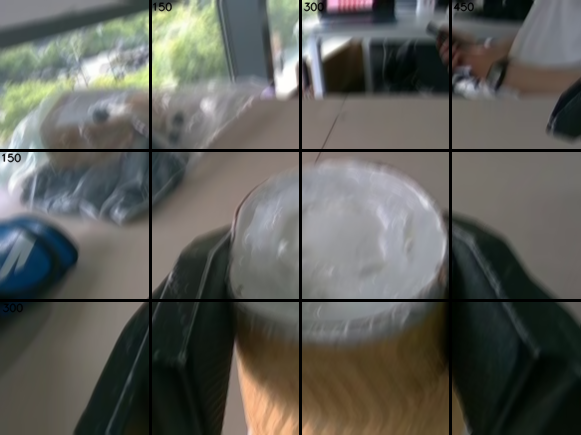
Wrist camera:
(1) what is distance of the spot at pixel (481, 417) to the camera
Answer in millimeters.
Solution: 67
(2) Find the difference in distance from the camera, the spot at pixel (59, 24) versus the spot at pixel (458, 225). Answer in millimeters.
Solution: 621
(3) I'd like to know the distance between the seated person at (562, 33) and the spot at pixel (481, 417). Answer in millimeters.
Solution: 1073
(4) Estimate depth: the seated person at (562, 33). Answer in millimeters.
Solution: 857
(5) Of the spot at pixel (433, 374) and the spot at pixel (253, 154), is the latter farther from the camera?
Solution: yes
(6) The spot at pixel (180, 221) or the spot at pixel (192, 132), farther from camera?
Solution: spot at pixel (192, 132)
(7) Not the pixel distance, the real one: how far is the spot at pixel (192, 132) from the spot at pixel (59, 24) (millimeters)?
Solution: 405
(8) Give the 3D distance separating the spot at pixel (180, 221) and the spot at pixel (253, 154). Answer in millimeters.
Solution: 149
